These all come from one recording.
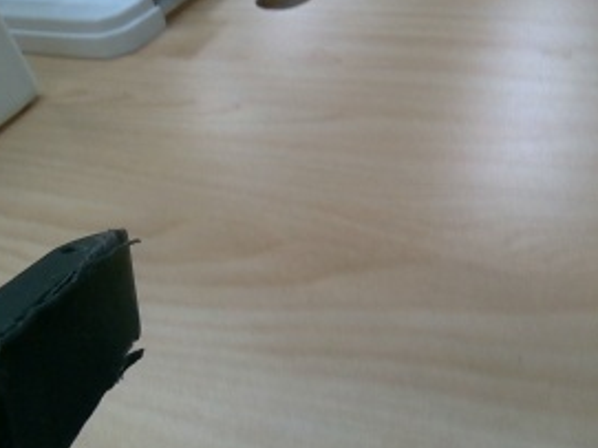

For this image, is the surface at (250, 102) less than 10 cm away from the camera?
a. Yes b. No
b.
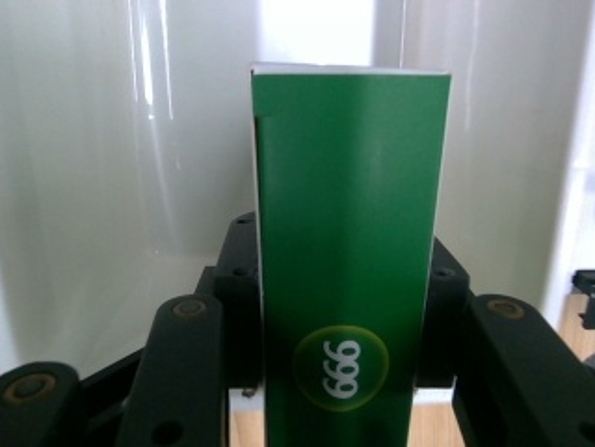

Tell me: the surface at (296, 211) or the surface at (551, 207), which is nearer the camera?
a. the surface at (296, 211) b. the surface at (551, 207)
a.
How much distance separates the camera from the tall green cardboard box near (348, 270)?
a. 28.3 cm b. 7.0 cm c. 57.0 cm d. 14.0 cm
b.
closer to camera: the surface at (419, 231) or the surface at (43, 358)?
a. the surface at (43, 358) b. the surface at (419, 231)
b.
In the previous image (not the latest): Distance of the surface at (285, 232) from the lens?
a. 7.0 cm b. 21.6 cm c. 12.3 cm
b.
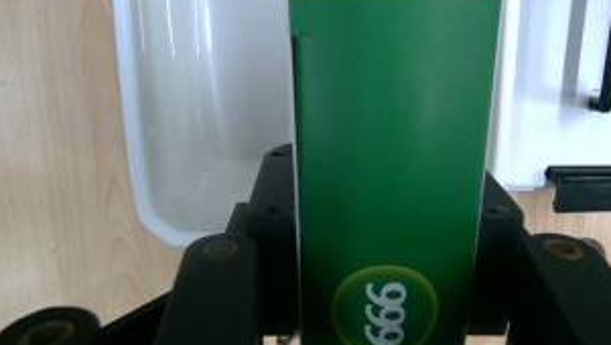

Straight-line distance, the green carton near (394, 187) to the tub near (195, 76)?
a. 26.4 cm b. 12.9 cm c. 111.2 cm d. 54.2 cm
a.
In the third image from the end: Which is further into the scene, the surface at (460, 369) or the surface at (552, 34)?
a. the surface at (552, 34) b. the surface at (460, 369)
a.
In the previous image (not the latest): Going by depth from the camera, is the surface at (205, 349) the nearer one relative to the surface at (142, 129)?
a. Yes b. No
a.
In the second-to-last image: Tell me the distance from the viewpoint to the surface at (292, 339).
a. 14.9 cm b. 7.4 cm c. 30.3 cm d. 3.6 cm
b.
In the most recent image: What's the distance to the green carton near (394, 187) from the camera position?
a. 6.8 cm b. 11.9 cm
a.
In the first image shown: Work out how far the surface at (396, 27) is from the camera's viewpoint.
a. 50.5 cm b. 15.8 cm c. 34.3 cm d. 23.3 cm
c.
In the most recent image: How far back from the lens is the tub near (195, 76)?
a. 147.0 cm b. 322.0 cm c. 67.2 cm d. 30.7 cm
d.
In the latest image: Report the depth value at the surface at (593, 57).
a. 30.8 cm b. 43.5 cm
a.
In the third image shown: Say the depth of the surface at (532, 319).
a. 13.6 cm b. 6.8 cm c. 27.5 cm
b.
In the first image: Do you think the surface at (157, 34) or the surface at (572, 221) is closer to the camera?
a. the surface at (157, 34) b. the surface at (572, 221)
b.
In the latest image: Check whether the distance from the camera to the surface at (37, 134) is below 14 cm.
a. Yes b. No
b.
